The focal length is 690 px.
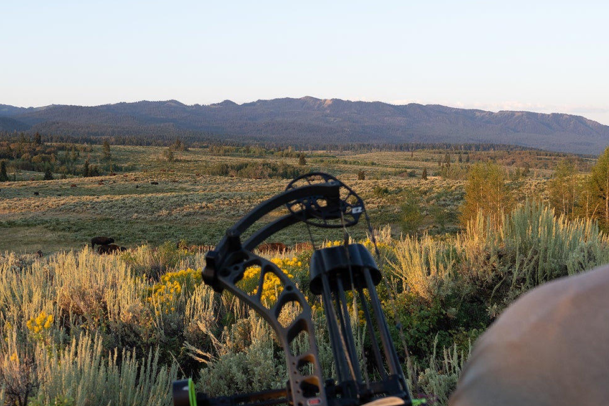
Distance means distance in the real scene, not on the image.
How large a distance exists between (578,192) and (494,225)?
123ft

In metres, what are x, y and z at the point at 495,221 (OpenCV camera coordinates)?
(2.41, 0.26, 9.02)

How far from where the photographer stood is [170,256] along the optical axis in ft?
36.7

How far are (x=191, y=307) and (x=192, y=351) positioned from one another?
0.88 m

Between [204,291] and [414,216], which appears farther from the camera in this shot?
[414,216]

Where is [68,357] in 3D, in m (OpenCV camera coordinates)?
(-1.51, 0.99, 4.20)

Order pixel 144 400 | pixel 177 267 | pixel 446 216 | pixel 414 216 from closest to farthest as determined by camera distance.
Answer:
pixel 144 400, pixel 177 267, pixel 414 216, pixel 446 216

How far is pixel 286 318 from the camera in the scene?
21.5 feet

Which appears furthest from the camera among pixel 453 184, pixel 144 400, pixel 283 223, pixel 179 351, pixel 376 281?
pixel 453 184

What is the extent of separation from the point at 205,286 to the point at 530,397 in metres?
6.51

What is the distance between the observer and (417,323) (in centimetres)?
625

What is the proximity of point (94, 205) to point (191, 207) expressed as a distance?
994 centimetres

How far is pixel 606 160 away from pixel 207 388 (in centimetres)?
3878

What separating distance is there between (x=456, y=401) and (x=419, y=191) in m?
64.6

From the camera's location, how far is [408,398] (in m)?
1.59

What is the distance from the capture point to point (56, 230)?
150ft

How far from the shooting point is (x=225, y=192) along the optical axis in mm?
70351

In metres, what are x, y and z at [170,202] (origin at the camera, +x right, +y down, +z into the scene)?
(-11.95, 0.03, 60.29)

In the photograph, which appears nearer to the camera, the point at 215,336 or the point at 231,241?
the point at 231,241

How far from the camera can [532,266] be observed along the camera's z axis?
7102 mm

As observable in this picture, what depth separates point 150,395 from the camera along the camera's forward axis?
417cm

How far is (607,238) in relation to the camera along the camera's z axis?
9095 mm

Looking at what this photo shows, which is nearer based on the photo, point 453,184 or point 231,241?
point 231,241
